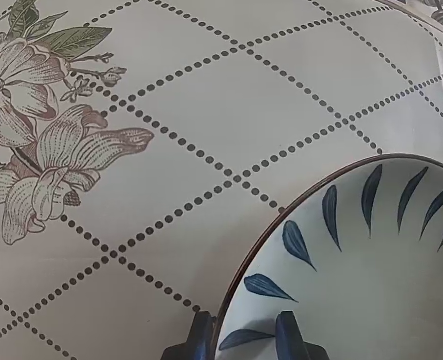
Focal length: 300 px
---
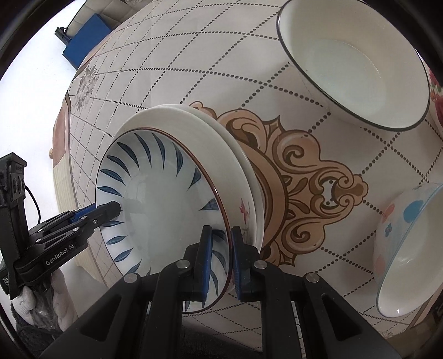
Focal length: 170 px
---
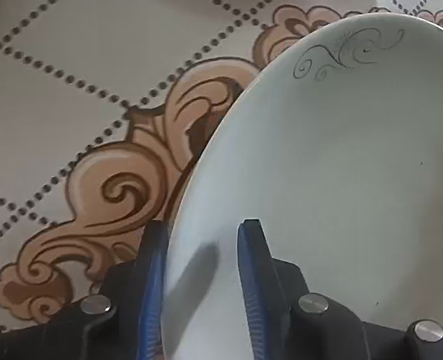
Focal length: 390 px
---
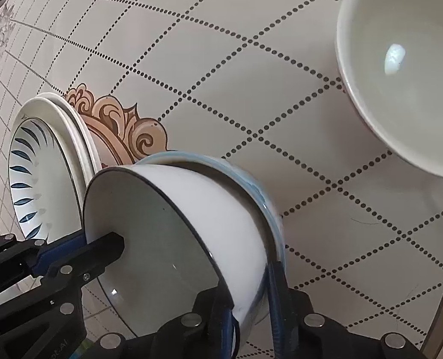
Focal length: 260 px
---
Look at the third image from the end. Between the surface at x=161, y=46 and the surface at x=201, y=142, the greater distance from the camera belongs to the surface at x=161, y=46.
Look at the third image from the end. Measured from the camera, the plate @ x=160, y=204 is 15 centimetres away.
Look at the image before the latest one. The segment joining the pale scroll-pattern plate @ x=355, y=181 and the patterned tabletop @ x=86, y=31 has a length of 12 centimetres.
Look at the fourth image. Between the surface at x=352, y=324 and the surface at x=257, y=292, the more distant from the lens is the surface at x=352, y=324.
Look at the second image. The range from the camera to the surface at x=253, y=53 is 12 centimetres.
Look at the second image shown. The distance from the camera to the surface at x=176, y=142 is 11 centimetres.
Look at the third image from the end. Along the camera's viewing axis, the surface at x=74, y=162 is 32 centimetres out.
